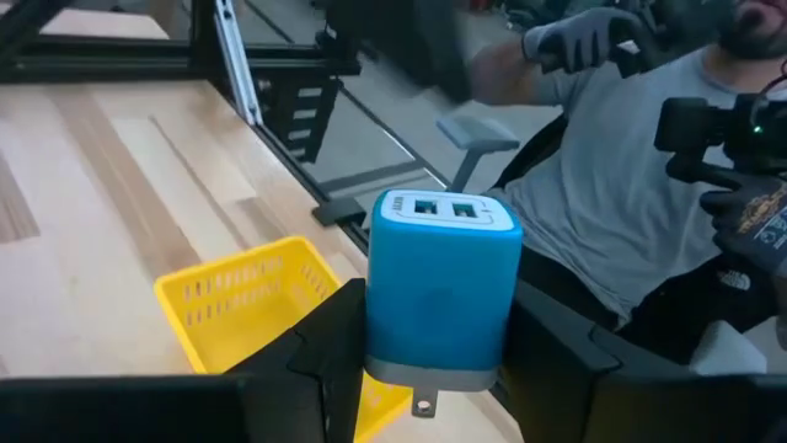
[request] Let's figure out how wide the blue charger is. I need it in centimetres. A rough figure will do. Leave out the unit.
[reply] 3
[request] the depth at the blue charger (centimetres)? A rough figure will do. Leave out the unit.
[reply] 8
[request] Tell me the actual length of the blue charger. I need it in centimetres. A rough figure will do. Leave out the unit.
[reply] 4
